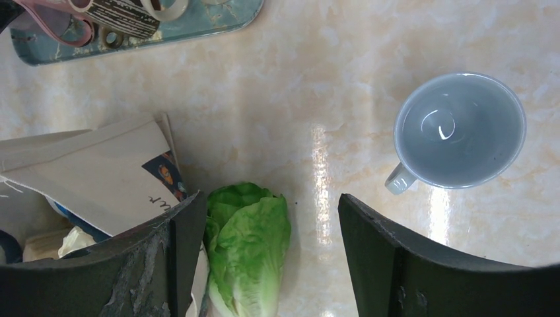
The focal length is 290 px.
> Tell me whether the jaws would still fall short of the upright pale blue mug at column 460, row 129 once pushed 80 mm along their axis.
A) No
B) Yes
B
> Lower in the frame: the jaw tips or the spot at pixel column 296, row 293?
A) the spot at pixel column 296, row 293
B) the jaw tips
A
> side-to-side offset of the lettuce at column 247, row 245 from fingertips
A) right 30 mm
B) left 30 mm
B
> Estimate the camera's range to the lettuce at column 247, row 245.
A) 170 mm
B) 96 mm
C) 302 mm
C
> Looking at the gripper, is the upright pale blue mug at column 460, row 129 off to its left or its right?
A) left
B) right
B
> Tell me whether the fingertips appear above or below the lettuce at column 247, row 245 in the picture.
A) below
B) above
B
